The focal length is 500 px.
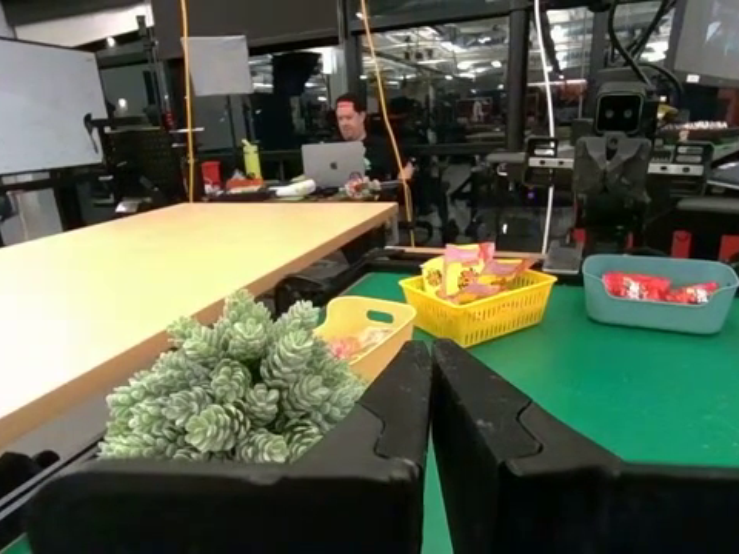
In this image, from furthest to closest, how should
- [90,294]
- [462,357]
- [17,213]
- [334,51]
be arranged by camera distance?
[17,213], [334,51], [90,294], [462,357]

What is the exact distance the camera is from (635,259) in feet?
2.075

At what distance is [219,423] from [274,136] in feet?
10.652

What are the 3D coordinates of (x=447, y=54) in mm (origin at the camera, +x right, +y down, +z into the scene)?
(489, -1400, 3143)

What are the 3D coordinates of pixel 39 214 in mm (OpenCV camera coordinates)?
(-2313, -436, 3449)

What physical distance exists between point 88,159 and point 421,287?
2.952m

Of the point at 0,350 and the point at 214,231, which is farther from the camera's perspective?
the point at 214,231

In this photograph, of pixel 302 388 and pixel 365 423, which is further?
pixel 302 388

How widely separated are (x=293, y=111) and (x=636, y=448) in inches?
124.09

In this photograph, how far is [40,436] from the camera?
458 mm

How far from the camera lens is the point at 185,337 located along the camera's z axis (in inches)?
11.24

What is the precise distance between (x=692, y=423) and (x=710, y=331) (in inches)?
7.53

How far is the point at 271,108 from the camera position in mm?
3242

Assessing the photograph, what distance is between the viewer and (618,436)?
0.384m

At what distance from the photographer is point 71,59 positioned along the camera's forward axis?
291.5 centimetres

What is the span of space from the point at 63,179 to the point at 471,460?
3.649m

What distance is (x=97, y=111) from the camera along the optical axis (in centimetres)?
300.8

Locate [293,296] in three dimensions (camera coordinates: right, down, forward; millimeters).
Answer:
(-109, 28, 714)

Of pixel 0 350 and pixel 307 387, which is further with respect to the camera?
pixel 0 350

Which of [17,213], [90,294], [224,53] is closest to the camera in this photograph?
[90,294]

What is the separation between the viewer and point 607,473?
0.038 m

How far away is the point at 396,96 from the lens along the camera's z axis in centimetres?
320.4

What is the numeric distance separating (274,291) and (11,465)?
1.231 feet
